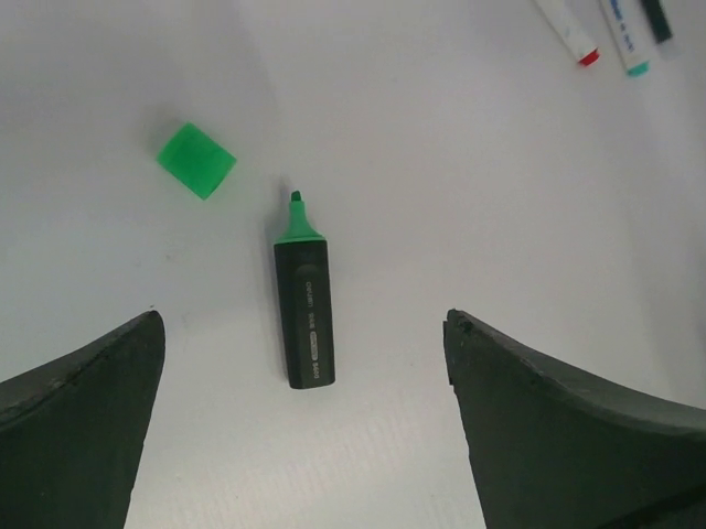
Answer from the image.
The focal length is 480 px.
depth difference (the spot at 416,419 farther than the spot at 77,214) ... 56 millimeters.
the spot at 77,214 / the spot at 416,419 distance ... 205 millimeters.
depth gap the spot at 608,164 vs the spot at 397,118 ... 58 millimeters.
